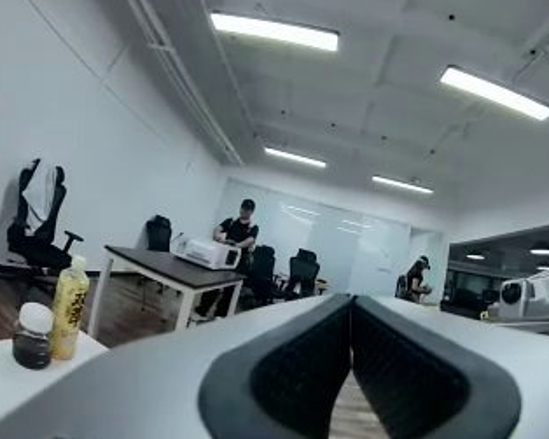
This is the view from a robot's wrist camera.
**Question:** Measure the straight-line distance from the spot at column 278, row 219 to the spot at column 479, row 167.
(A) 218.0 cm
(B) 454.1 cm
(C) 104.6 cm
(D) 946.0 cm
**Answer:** B

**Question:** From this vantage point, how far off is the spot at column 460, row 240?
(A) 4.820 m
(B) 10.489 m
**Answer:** A

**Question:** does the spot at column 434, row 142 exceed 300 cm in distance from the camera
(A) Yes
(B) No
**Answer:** A

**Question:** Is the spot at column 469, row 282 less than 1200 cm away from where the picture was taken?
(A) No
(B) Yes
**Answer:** B

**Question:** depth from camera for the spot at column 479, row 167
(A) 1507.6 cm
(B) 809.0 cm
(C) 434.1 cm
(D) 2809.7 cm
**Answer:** C

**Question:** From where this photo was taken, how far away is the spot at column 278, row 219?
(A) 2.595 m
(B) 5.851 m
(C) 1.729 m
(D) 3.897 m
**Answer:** B

